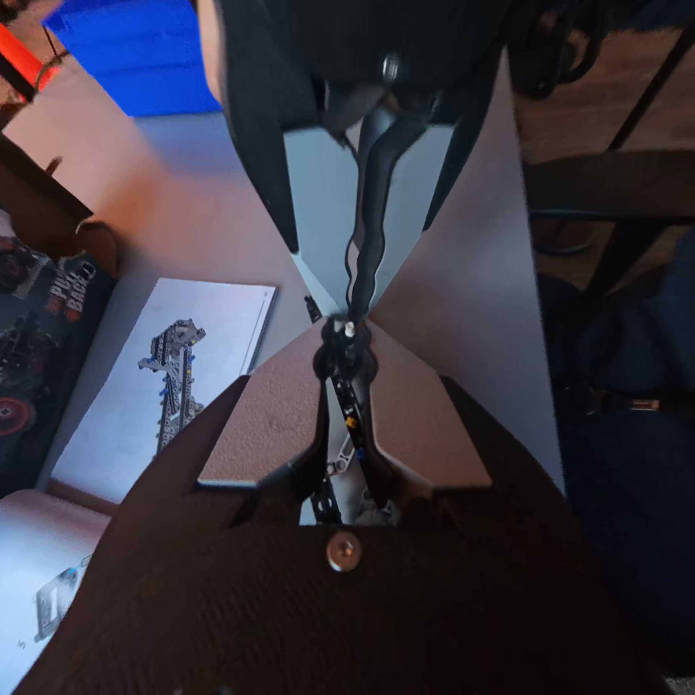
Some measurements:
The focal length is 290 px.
Question: I need to know which of the spot at (682, 215) and the spot at (374, 184) is farther from the camera.
Answer: Between the spot at (682, 215) and the spot at (374, 184), the object deeper in the scene is the spot at (682, 215).

Question: depth from camera for the spot at (354, 489)
Answer: The spot at (354, 489) has a depth from the camera of 18.7 centimeters.

Question: Which one is more distant from the lens: the spot at (565, 420) or the spot at (658, 472)?
Answer: Between the spot at (658, 472) and the spot at (565, 420), the one that lies farther from the camera is the spot at (565, 420).

Question: What's the distance between the spot at (658, 472) and the spot at (302, 453)?
Answer: A straight line from the spot at (658, 472) to the spot at (302, 453) would be 25.8 centimeters long.

